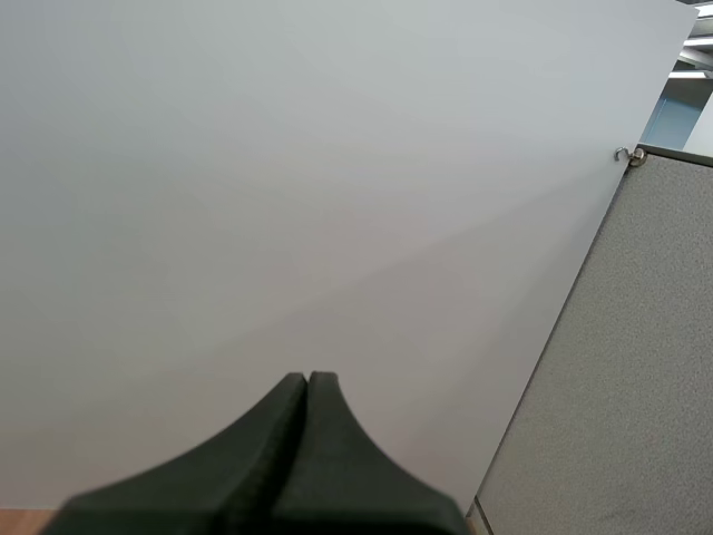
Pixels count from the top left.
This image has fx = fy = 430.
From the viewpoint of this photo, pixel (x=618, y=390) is 49.0 centimetres away.
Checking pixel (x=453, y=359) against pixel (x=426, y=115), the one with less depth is pixel (x=426, y=115).
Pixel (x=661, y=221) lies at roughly 46.3 centimetres from the camera.
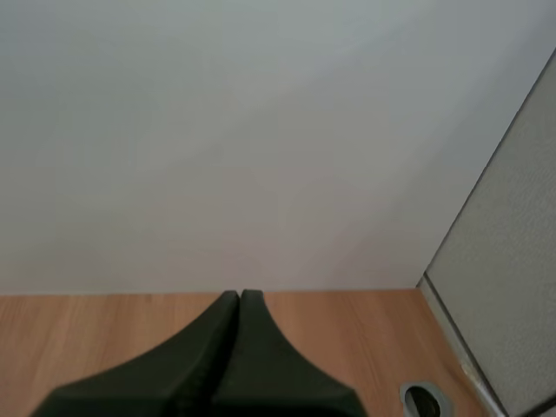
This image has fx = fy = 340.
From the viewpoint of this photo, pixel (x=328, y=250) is 60.1 centimetres away.
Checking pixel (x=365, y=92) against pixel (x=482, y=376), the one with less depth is pixel (x=365, y=92).
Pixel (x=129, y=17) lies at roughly 33.4 centimetres from the camera.
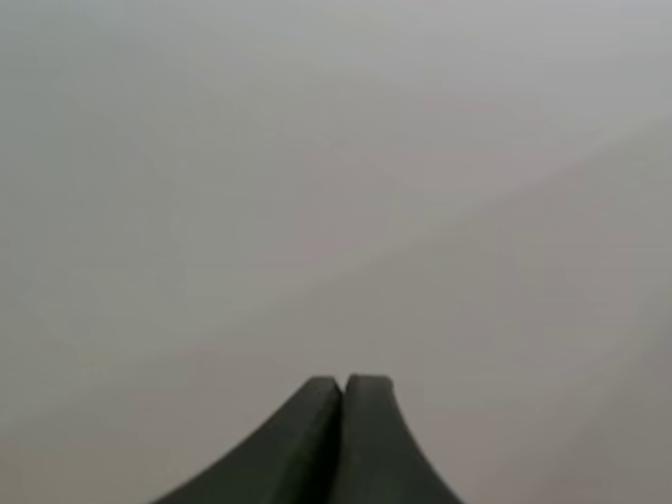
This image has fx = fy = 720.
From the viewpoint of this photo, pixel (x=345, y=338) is 55.6 centimetres away.
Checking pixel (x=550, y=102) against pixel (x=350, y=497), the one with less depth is pixel (x=350, y=497).
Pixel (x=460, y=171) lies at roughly 49.2 centimetres from the camera.
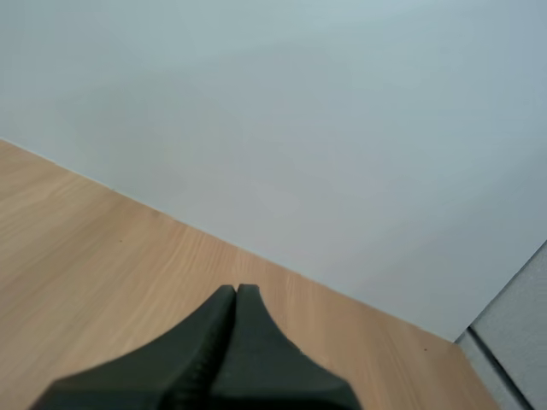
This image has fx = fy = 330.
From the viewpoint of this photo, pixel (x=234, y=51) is 40.6 centimetres away.
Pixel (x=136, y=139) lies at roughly 45.3 centimetres from the camera.
